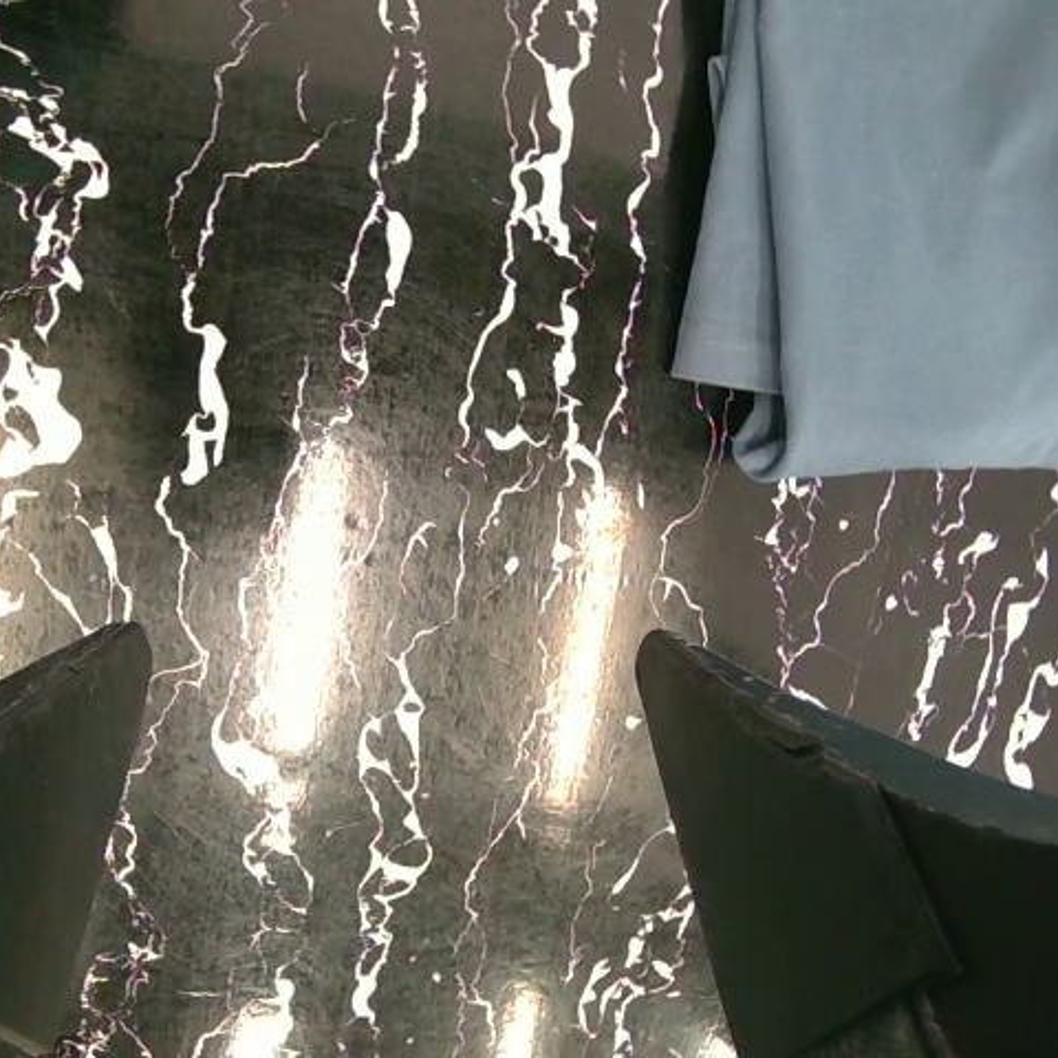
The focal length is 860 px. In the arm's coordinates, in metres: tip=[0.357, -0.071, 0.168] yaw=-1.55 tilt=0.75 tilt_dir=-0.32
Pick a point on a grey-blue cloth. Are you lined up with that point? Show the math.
Grey-blue cloth: at (898, 281)
Spot straight below the gripper: (261, 519)
Error right in the picture ≈ 0.228 m
Error up in the picture ≈ 0.087 m
Picture right, in the arm's axes = (cos(yaw), sin(yaw)) = (cos(-1.55), sin(-1.55)) = (0.021, -1.000)
Picture up, in the arm's axes = (-sin(yaw), cos(yaw)) = (1.000, 0.021)
Move = error right × picture right + error up × picture up = 0.228 × (0.021, -1.000) + 0.087 × (1.000, 0.021) = (0.092, -0.226) m
Goal = tip + move = (0.357, -0.071) + (0.092, -0.226) = (0.449, -0.297) m
Distance to move = √(0.092² + (-0.226)²) = 0.244 m
Lined up (within 0.02 m)? 0.244 ≥ 0.02, so no
